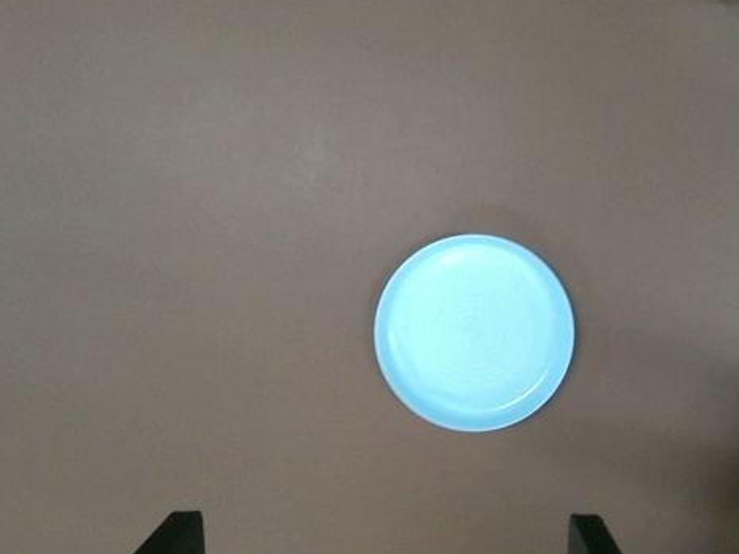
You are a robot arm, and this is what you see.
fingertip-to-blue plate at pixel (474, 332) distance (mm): 435
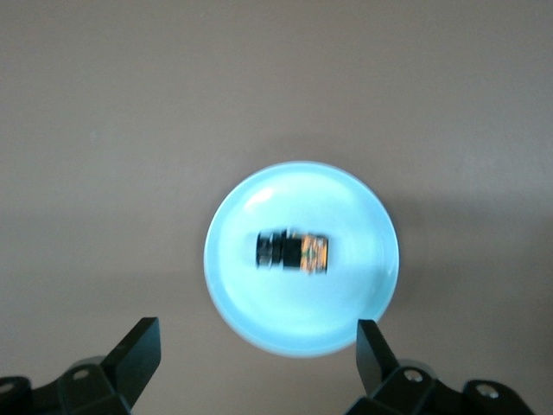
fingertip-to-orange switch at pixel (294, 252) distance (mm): 151
